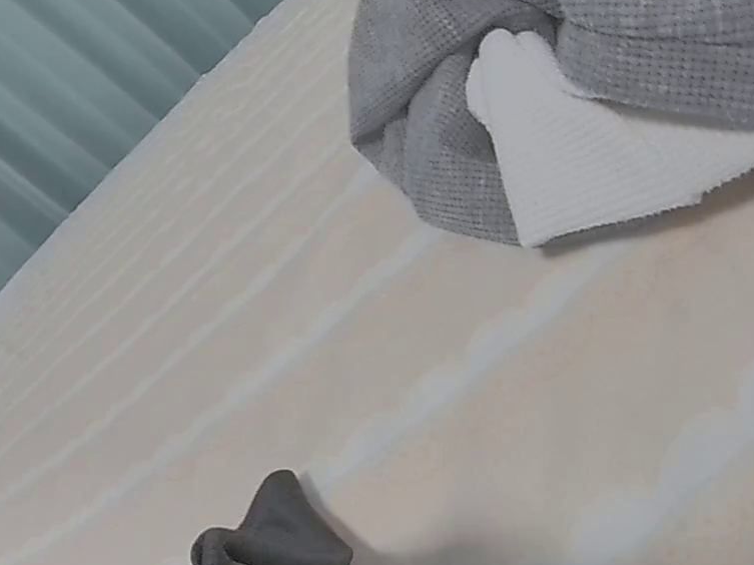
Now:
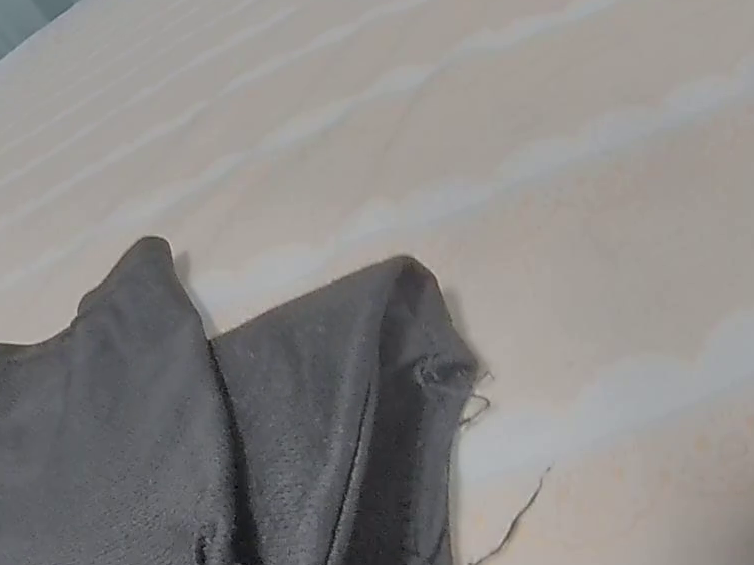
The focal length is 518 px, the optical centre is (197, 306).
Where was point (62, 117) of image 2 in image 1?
[76, 451]
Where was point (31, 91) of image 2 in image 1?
[33, 377]
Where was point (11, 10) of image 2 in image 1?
out of view
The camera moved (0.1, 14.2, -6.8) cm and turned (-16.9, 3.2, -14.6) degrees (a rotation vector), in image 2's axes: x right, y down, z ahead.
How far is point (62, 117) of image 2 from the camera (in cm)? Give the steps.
Match in image 1: (76, 451)
Lens distortion: too large to triangulate
Depth by eye ≈ 45.6 cm
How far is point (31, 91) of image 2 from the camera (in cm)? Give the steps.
Match in image 1: (33, 377)
Lens distortion: too large to triangulate
Depth by eye ≈ 64.5 cm
